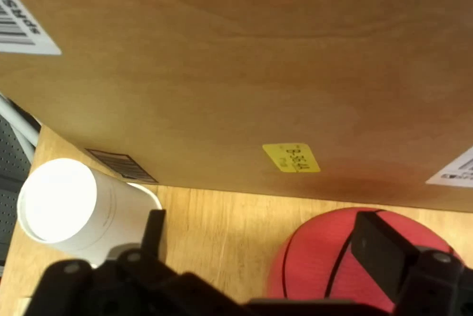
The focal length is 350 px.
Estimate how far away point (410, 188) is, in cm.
23.0
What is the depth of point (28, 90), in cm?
18.4
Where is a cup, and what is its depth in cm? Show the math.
Location: (82, 210)
Endpoints: (67, 253), (102, 173)
Size in the image = √((102 - 67)² + (253 - 173)²) = 87 px
Physical size ≈ 6.0 cm
Distance from the camera = focal length × physical size / size in the image = 350 × 6.0 / 87 = 24.1 cm
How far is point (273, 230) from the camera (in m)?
0.30
